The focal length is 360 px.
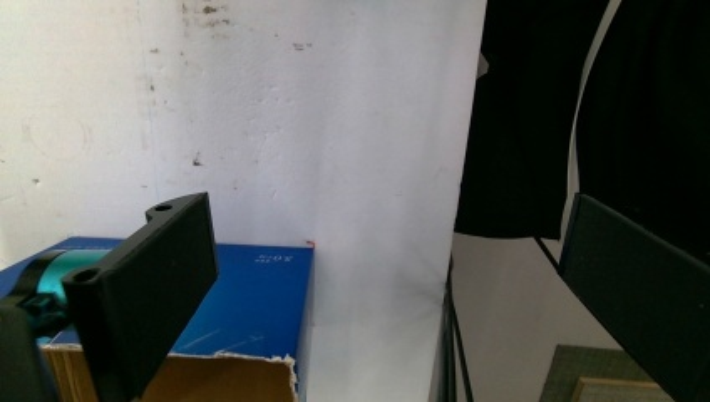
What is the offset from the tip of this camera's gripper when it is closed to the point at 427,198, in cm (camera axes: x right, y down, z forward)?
(6.3, -1.0, 25.0)

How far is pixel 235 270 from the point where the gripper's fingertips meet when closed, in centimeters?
23.9

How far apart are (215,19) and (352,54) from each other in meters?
0.122

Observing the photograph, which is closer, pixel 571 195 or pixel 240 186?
pixel 240 186

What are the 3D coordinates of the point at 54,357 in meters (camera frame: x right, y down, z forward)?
(-0.194, 0.101, 0.233)

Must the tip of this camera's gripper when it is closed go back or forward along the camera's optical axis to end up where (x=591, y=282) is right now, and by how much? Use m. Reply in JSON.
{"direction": "back", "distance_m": 0.026}

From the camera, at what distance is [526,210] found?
43.3 centimetres

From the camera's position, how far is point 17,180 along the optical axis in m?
0.344

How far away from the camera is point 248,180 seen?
0.352 metres

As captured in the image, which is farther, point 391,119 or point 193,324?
point 391,119

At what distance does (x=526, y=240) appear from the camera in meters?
1.070

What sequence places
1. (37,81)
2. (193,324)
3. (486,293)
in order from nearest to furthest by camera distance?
(193,324) → (37,81) → (486,293)

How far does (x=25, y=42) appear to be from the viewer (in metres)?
0.311

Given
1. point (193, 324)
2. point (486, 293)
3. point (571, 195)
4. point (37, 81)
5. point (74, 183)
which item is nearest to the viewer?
point (193, 324)

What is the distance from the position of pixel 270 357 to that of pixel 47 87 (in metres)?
0.315

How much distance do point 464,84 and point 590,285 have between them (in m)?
0.281

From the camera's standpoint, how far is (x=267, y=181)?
1.158ft

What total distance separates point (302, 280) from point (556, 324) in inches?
45.24

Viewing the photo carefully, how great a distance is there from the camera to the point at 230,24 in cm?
31.3

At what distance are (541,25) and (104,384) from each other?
0.435m

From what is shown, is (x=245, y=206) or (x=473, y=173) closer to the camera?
(x=245, y=206)

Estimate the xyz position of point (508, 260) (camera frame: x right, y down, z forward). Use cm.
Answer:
(45.8, 17.8, 108.7)

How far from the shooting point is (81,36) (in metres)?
0.311

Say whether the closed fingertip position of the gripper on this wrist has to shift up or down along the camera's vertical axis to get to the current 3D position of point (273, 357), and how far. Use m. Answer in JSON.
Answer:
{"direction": "down", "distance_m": 0.086}

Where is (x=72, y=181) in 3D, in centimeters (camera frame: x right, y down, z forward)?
(-27.1, -1.9, 34.6)

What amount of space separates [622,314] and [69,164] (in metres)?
0.425

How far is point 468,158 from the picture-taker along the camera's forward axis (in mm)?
422
